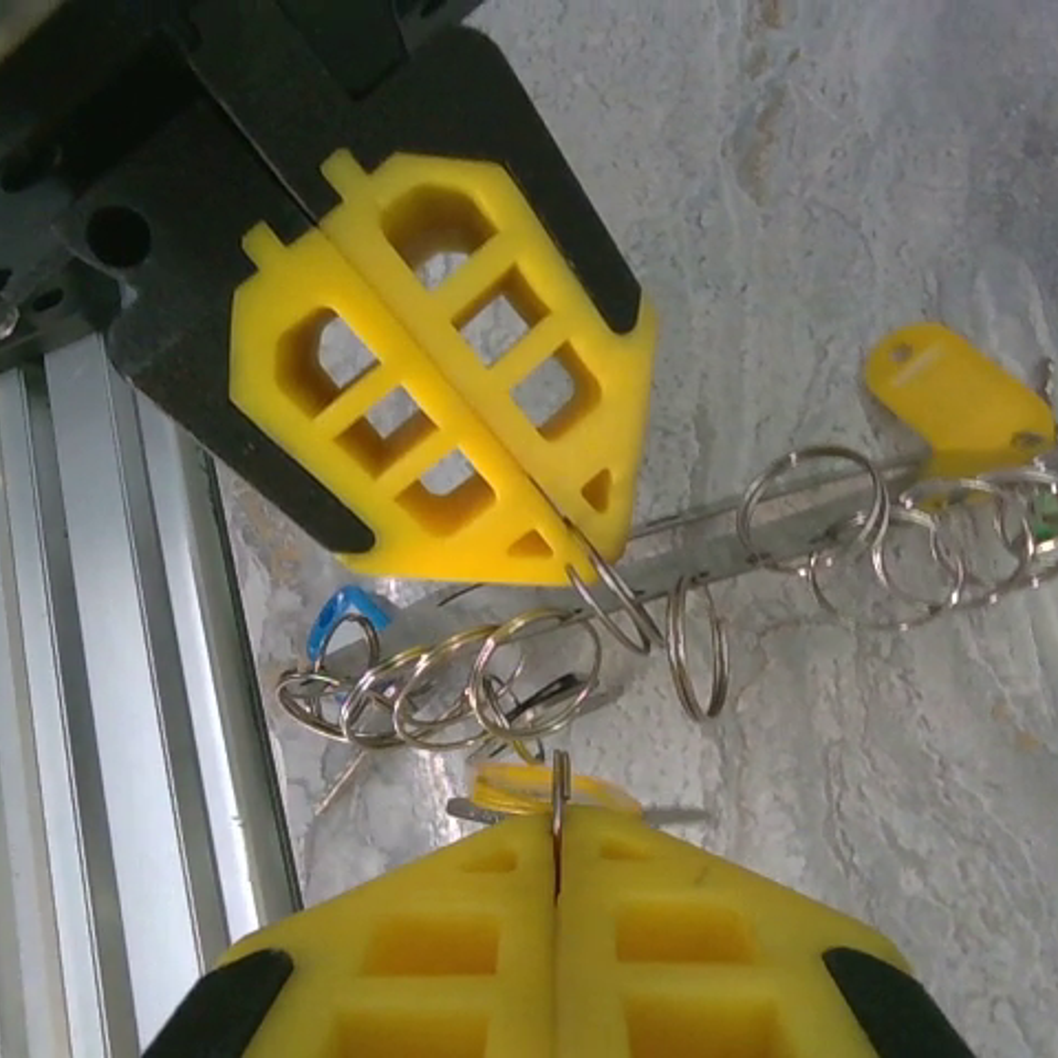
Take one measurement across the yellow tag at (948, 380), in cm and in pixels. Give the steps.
True span ≈ 4.0 cm
Edges: (912, 324), (1003, 465)
Span in pixels = √((1003 − 912)² + (465 − 324)²) = 168 px
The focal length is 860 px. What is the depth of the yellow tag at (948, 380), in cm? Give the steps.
Depth = focal length × true span / span in pixels = 860 × 4.0 / 168 = 20.5 cm
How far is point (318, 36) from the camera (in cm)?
8.3
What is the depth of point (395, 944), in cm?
7.1
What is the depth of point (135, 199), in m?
0.087
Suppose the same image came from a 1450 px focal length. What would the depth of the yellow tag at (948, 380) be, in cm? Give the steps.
Depth = focal length × true span / span in pixels = 1450 × 4.0 / 168 = 34.5 cm
